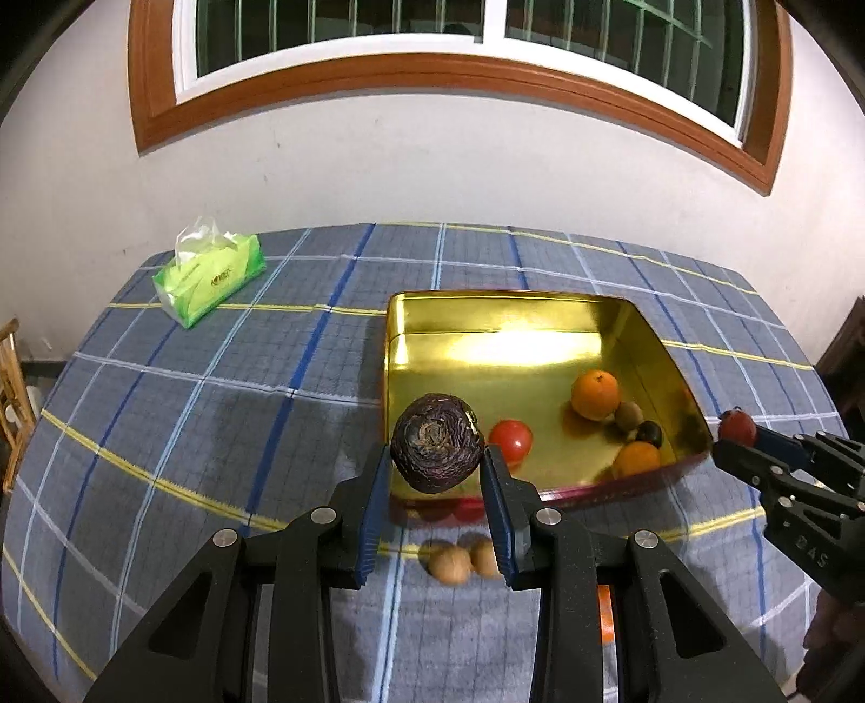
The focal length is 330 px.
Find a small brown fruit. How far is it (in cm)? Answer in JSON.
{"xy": [448, 564], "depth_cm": 15.8}
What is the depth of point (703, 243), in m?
0.581
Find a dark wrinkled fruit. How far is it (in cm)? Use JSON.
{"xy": [437, 443], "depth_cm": 11.2}
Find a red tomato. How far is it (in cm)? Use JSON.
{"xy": [512, 435], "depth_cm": 20.9}
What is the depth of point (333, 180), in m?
0.531
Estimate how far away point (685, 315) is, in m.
0.367
